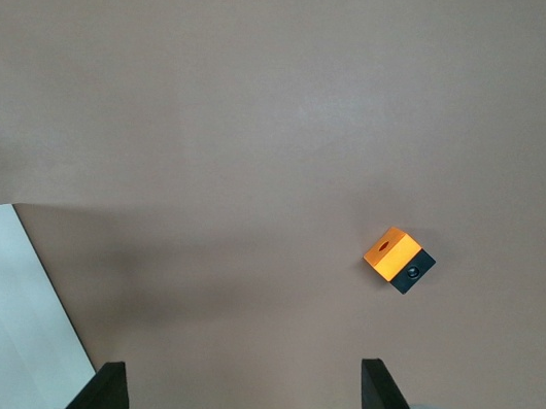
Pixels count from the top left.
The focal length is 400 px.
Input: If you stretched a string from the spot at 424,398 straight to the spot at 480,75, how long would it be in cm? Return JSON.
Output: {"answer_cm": 55.3}
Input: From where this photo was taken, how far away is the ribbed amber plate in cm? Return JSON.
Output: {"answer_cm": null}
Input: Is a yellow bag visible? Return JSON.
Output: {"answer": false}
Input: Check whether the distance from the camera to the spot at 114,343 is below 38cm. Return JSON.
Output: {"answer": false}
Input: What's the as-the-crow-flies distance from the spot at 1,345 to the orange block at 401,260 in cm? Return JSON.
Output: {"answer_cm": 56.7}
